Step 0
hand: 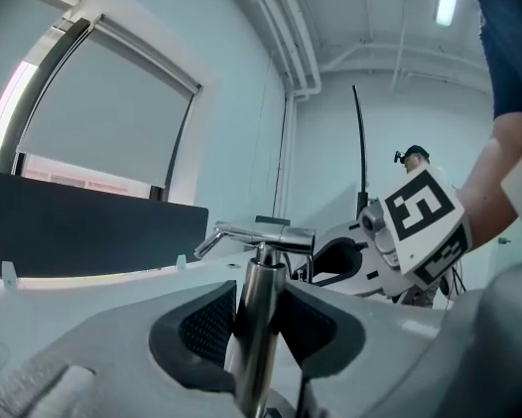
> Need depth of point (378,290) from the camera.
About 4.1 inches
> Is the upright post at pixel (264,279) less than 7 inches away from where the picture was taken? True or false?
True
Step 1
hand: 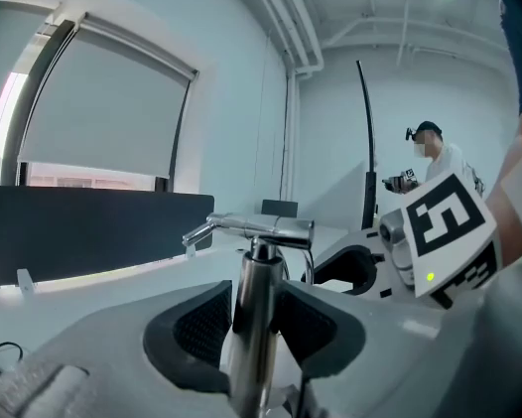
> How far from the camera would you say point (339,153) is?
About 61.5 inches
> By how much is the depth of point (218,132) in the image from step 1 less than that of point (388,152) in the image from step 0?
26.9 inches
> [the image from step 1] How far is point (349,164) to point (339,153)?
About 6.7 inches
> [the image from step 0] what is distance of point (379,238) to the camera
About 4.5 inches
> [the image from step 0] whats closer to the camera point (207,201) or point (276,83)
Point (207,201)
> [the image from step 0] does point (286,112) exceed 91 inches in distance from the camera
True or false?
False
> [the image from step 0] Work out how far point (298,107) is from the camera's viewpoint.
About 75.7 inches
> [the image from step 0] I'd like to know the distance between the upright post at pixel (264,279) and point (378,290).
About 4.4 inches
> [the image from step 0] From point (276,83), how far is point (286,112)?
About 14.9 inches
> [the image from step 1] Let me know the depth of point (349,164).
About 60.0 inches
